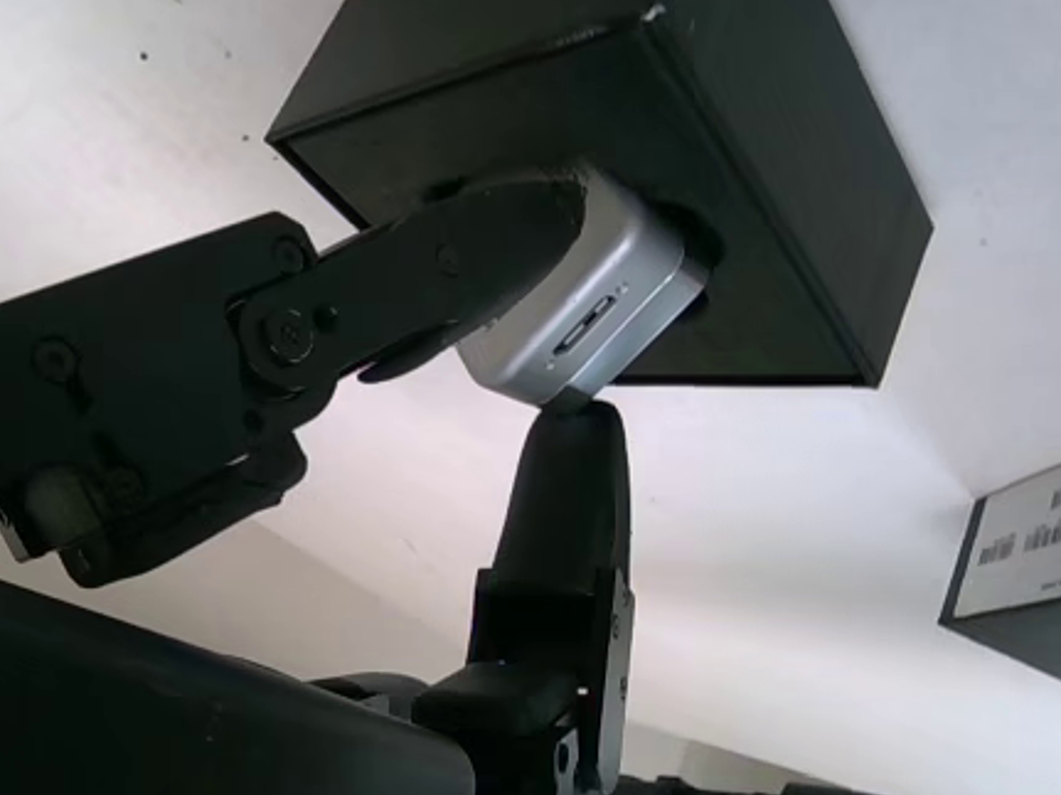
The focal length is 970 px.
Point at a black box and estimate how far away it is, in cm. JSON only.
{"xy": [660, 45], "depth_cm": 12.1}
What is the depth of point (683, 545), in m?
0.406
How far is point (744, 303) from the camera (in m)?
0.164
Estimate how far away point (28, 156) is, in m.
0.333
